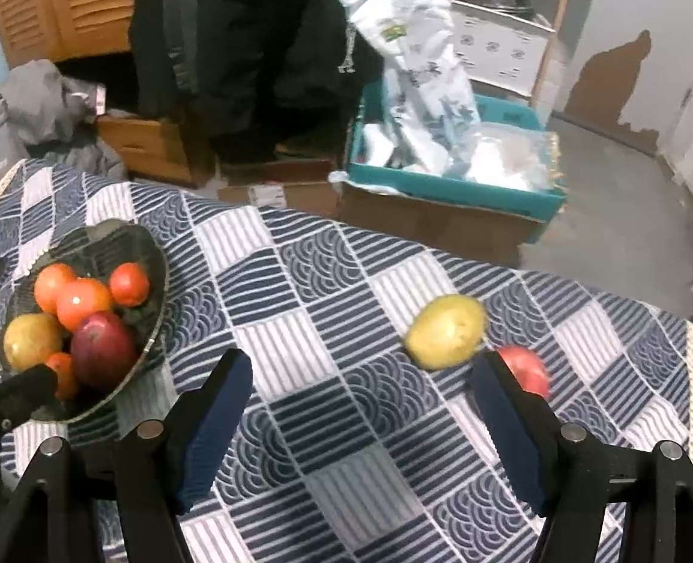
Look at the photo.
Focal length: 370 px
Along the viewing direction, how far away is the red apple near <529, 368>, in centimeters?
~27.8 centimeters
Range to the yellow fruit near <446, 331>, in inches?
~11.8 inches
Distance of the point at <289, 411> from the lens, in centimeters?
~30.6 centimeters
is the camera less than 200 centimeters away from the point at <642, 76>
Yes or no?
yes
